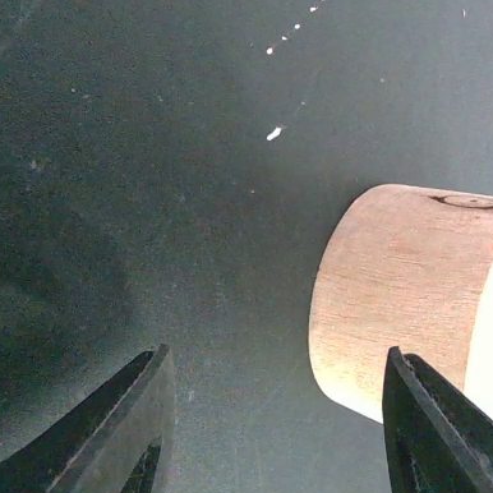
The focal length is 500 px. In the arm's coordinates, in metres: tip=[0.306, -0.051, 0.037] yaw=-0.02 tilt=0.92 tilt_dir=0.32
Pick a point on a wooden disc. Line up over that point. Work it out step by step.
Wooden disc: at (431, 272)
Spot straight below the gripper: (176, 335)
Offset right in the picture ≈ 0.058 m
Offset up in the picture ≈ 0.008 m
Picture right, in the arm's axes = (cos(yaw), sin(yaw)) = (cos(-0.02), sin(-0.02)) = (1.000, -0.020)
Picture up, in the arm's axes = (-sin(yaw), cos(yaw)) = (0.020, 1.000)
Move = offset right × picture right + offset up × picture up = 0.058 × (1.000, -0.020) + 0.008 × (0.020, 1.000) = (0.058, 0.007) m
Target = tip + move = (0.306, -0.051) + (0.058, 0.007) = (0.364, -0.044) m
Length of the move = √(0.058² + 0.007²) = 0.058 m
Already lined up (within 0.02 m)? 0.058 ≥ 0.02, so no
